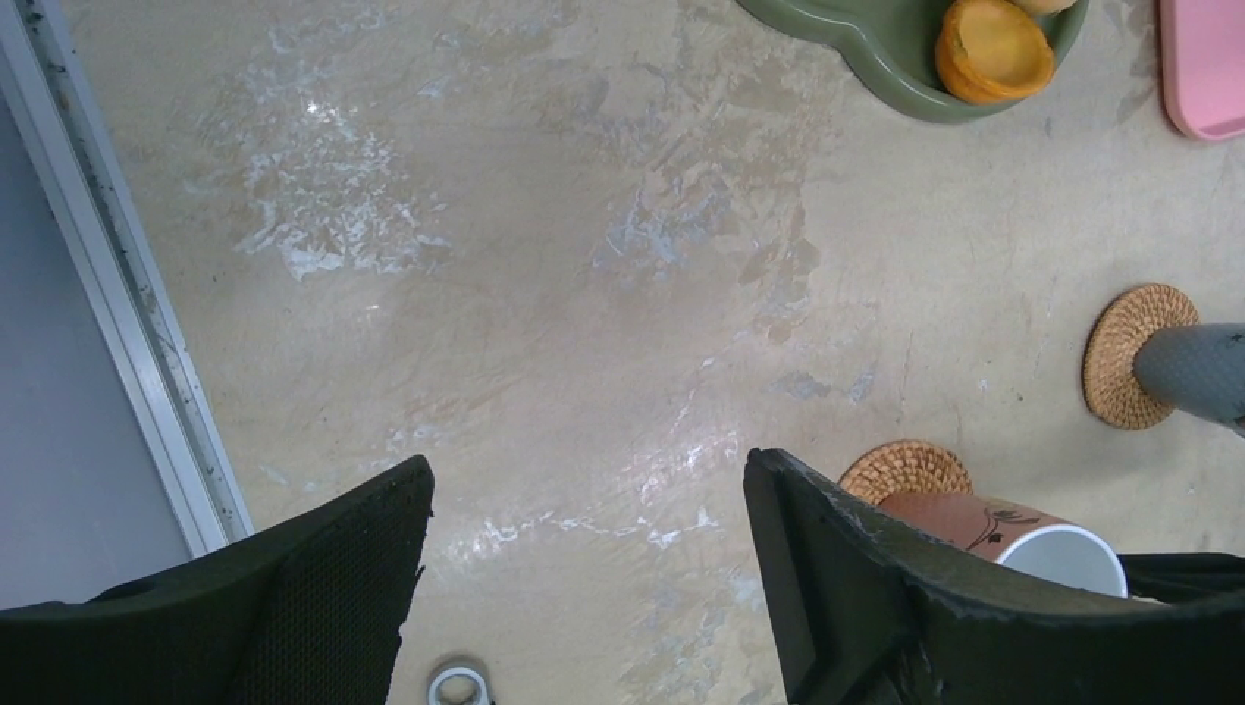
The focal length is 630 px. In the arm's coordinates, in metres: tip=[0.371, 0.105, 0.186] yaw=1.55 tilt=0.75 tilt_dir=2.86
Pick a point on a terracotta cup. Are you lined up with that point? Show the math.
Terracotta cup: at (1004, 532)
Spot straight below the gripper: (533, 372)
Gap right in the picture ≈ 0.203 m
Gap up in the picture ≈ -0.067 m
Picture right, in the arm's axes = (cos(yaw), sin(yaw)) = (cos(1.55), sin(1.55)) = (0.021, 1.000)
Picture up, in the arm's axes = (-sin(yaw), cos(yaw)) = (-1.000, 0.021)
Move = gap right × picture right + gap up × picture up = 0.203 × (0.021, 1.000) + (-0.067) × (-1.000, 0.021) = (0.071, 0.202) m
Goal = tip + move = (0.371, 0.105) + (0.071, 0.202) = (0.442, 0.307) m
Distance to move = √(0.071² + 0.202²) = 0.214 m
Lined up (within 0.02 m)? 0.214 ≥ 0.02, so no
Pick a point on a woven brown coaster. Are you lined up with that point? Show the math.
Woven brown coaster: at (1151, 309)
Spot straight below the gripper: (533, 372)
Gap right in the picture ≈ 0.399 m
Gap up in the picture ≈ 0.031 m
Picture right, in the arm's axes = (cos(yaw), sin(yaw)) = (cos(1.55), sin(1.55)) = (0.021, 1.000)
Picture up, in the arm's axes = (-sin(yaw), cos(yaw)) = (-1.000, 0.021)
Move = gap right × picture right + gap up × picture up = 0.399 × (0.021, 1.000) + 0.031 × (-1.000, 0.021) = (-0.023, 0.400) m
Goal = tip + move = (0.371, 0.105) + (-0.023, 0.400) = (0.348, 0.505) m
Distance to move = √((-0.023)² + 0.400²) = 0.401 m
Lined up (within 0.02 m)? 0.401 ≥ 0.02, so no
